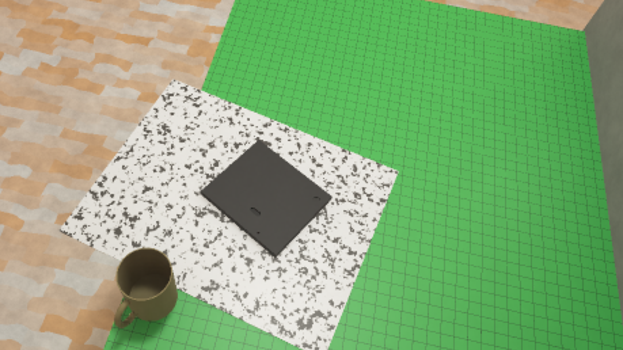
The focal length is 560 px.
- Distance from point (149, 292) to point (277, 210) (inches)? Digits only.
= 10.1
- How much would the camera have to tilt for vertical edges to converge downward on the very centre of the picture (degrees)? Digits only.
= 31
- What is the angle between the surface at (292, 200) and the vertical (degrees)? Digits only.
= 90
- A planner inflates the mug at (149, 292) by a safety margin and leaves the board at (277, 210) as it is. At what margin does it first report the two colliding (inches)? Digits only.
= 5.8
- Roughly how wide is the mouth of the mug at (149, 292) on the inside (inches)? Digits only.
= 3.1
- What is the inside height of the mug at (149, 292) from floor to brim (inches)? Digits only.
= 4.1
